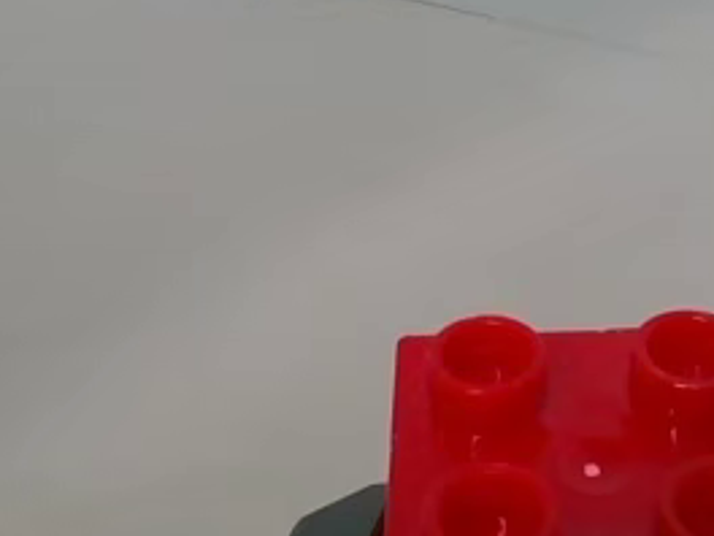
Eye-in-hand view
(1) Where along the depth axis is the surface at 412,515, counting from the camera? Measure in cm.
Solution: 7.4
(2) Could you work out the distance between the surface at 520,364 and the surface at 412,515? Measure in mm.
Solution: 15
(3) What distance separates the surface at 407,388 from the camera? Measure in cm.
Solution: 8.3
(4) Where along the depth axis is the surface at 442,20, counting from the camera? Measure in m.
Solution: 0.248
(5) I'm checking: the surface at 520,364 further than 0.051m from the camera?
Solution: yes
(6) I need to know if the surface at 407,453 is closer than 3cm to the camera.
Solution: no
